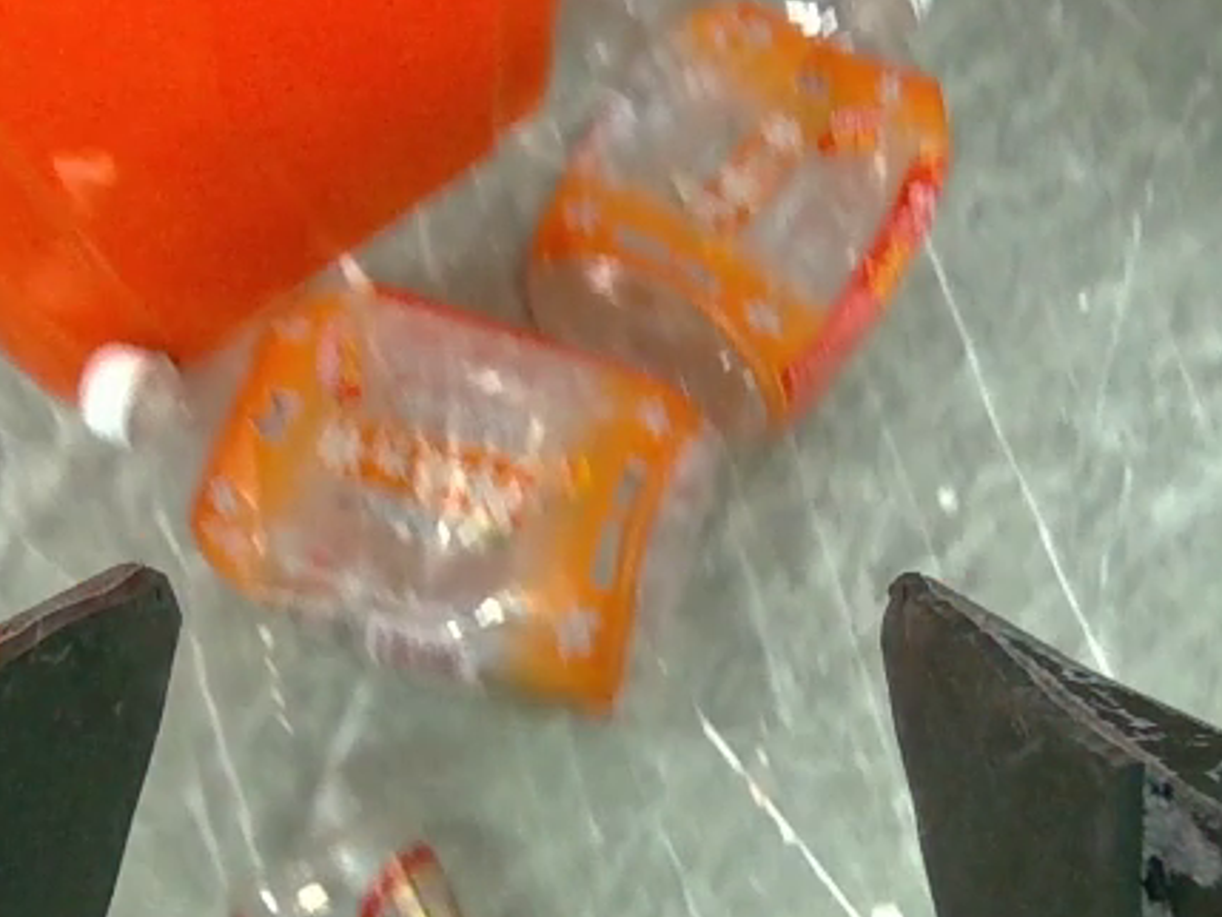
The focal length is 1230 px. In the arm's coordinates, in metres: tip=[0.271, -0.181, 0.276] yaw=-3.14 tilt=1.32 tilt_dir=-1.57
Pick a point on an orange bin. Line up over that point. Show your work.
Orange bin: at (112, 7)
Going straight down, the gripper lands at: (551, 855)
Gap right in the picture: about -0.108 m
Gap up in the picture: about 0.174 m
Picture right, in the arm's axes = (cos(yaw), sin(yaw)) = (cos(-3.14), sin(-3.14)) = (-1.000, -0.002)
Picture up, in the arm's axes = (-sin(yaw), cos(yaw)) = (0.002, -1.000)
Move = gap right * picture right + gap up * picture up = -0.108 * (-1.000, -0.002) + 0.174 * (0.002, -1.000) = (0.108, -0.174) m
New position = tip + move = (0.271, -0.181) + (0.108, -0.174) = (0.379, -0.355) m
Length of the move = sqrt(0.108^2 + (-0.174)^2) = 0.205 m
Lined up before the move (within 0.02 m)? 0.205 >= 0.02, so no
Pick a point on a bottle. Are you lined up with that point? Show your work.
Bottle: at (733, 229)
Going straight down, the gripper lands at: (551, 855)
Gap right in the picture: about 0.057 m
Gap up in the picture: about 0.190 m
Picture right, in the arm's axes = (cos(yaw), sin(yaw)) = (cos(-3.14), sin(-3.14)) = (-1.000, -0.002)
Picture up, in the arm's axes = (-sin(yaw), cos(yaw)) = (0.002, -1.000)
Move = gap right * picture right + gap up * picture up = 0.057 * (-1.000, -0.002) + 0.190 * (0.002, -1.000) = (-0.057, -0.190) m
New position = tip + move = (0.271, -0.181) + (-0.057, -0.190) = (0.214, -0.371) m
Length of the move = sqrt((-0.057)^2 + (-0.190)^2) = 0.198 m
Lined up (within 0.02 m)? 0.198 >= 0.02, so no
